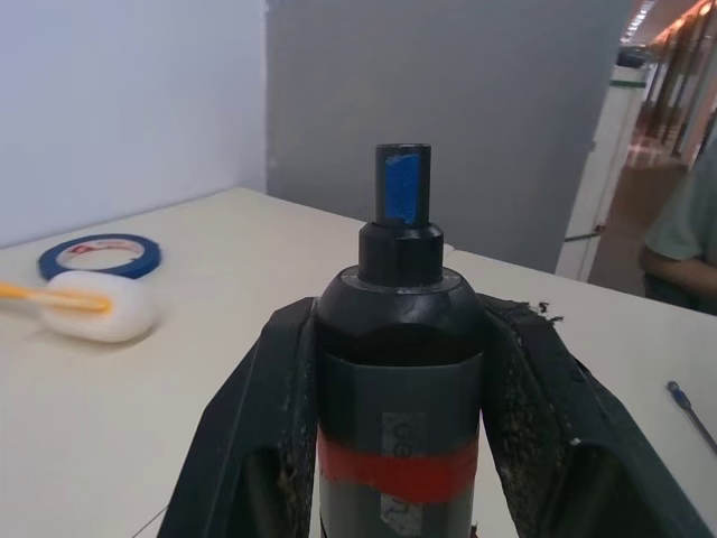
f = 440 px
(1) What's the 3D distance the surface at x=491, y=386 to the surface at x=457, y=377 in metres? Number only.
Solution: 0.009
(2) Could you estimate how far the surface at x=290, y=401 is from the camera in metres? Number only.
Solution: 0.065
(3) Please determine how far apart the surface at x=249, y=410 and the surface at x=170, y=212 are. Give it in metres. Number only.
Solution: 0.646
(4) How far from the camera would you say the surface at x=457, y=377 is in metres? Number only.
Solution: 0.080
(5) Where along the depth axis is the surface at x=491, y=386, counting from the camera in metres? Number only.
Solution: 0.084
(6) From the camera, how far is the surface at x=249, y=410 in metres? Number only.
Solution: 0.064
